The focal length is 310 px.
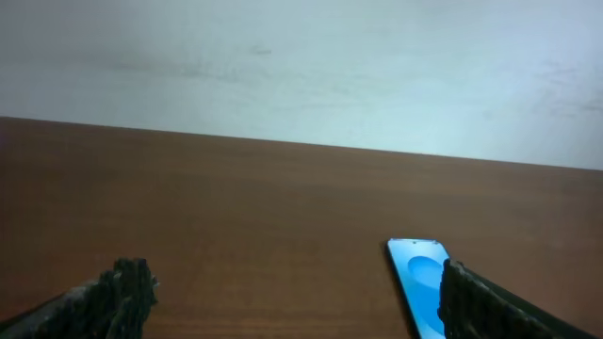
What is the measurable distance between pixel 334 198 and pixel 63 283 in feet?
1.12

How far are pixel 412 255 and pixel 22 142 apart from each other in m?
0.65

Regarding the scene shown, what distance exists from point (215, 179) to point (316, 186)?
160mm

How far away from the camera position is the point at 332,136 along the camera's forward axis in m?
0.62

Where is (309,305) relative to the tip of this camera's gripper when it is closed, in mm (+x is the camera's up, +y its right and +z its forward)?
(-102, 8, 210)

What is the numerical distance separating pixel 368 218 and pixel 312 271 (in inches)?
5.23

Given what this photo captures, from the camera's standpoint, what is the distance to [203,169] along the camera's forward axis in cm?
50.8

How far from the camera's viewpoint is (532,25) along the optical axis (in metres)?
0.52

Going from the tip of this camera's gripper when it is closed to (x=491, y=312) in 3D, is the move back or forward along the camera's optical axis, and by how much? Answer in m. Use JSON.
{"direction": "back", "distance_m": 0.019}

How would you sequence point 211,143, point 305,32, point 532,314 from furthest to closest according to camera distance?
1. point 211,143
2. point 305,32
3. point 532,314

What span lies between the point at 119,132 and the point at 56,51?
0.17 metres

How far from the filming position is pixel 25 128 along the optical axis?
0.56 m

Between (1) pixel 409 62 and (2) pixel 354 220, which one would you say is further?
(1) pixel 409 62

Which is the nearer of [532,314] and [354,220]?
[532,314]

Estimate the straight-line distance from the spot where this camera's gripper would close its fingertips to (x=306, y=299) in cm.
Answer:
23.7

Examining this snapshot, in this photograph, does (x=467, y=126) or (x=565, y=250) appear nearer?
(x=565, y=250)

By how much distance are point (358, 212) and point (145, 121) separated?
1.481 ft

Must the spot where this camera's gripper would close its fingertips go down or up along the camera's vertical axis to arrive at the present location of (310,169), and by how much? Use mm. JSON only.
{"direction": "up", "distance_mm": 36}

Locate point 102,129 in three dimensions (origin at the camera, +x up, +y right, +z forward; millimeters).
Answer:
(79, -391, 593)

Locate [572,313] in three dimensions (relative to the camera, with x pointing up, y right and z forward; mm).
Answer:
(-155, 293, 328)

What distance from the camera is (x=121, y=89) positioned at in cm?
57.1

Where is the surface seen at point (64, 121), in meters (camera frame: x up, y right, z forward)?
(0.096, -0.474, 0.603)

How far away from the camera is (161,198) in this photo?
42.9cm

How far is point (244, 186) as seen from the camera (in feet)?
1.55

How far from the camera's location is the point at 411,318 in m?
0.30

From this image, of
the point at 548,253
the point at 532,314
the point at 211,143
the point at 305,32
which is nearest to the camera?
the point at 532,314

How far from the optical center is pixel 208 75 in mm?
560
